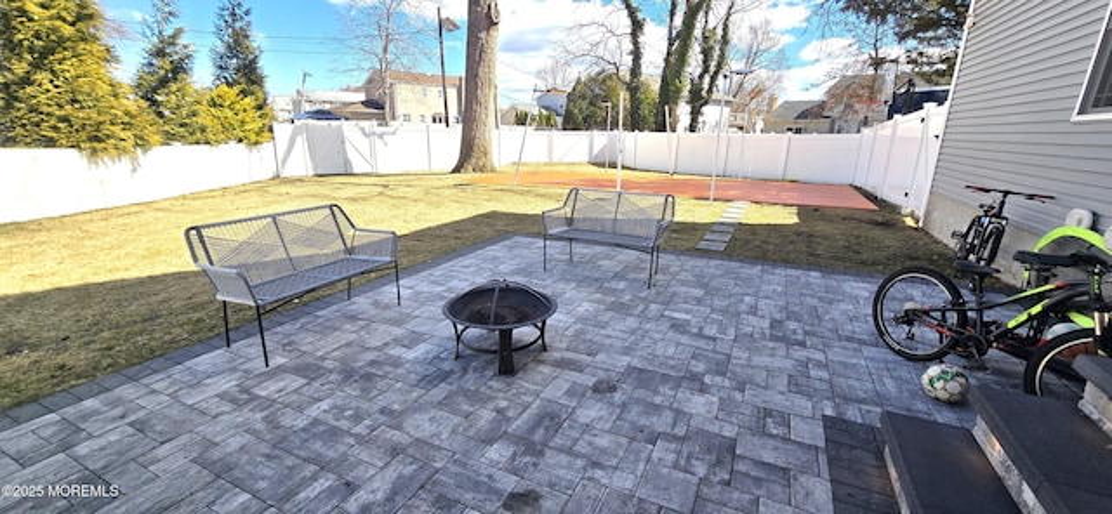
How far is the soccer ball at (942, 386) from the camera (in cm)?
277.7
